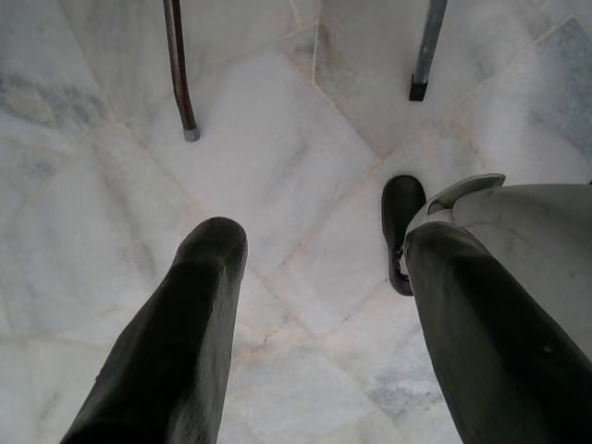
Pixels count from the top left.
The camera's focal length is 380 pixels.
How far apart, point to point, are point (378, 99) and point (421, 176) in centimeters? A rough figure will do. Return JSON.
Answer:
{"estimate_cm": 14}
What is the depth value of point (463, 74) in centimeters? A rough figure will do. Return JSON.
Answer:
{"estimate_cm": 57}
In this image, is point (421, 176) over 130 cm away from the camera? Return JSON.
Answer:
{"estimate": false}
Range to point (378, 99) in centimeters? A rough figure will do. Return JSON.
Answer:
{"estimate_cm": 59}
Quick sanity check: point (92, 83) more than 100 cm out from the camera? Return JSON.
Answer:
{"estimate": false}
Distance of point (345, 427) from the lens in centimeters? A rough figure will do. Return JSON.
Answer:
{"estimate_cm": 68}
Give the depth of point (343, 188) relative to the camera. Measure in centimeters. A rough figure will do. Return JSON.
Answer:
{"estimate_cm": 61}
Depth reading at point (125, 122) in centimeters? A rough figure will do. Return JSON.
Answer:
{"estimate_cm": 64}
